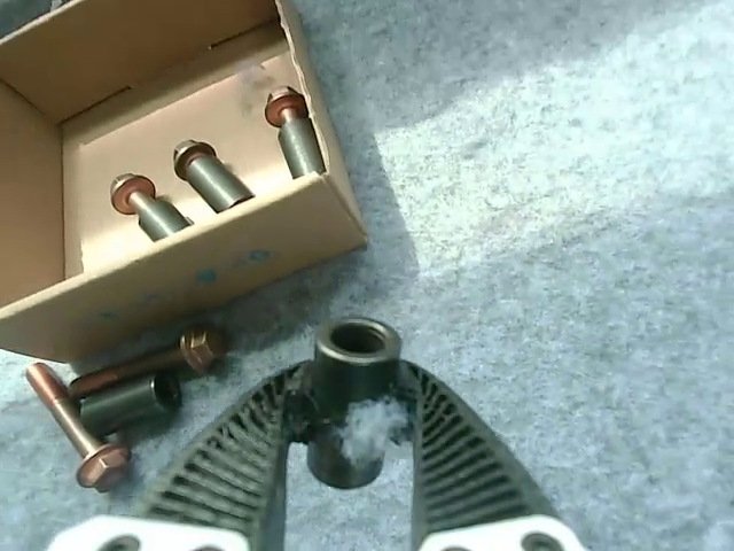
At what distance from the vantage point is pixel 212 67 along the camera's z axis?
0.275 meters

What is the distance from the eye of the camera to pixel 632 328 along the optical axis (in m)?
0.176

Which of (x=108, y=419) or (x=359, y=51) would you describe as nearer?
(x=108, y=419)

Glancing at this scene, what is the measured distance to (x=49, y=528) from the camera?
0.690 ft

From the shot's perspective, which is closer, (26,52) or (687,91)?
(687,91)

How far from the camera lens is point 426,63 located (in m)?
0.240

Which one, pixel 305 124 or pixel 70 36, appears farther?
pixel 70 36

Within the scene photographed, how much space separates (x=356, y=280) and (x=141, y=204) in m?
0.107

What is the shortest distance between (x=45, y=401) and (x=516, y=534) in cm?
22.1

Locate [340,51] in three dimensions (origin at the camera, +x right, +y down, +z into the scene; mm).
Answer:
(-20, -112, 258)

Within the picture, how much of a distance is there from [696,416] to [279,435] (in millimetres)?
135

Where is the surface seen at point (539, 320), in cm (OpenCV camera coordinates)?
(5.7, 1.6, 18.5)

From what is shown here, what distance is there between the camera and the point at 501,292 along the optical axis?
19.3cm

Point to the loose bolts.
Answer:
[76, 431]

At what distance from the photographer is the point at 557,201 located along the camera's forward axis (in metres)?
0.199

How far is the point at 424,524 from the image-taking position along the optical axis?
0.261 feet

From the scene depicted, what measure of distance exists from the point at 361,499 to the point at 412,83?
0.177 m

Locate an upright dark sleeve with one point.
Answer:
(356,344)

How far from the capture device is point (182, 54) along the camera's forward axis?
10.80 inches
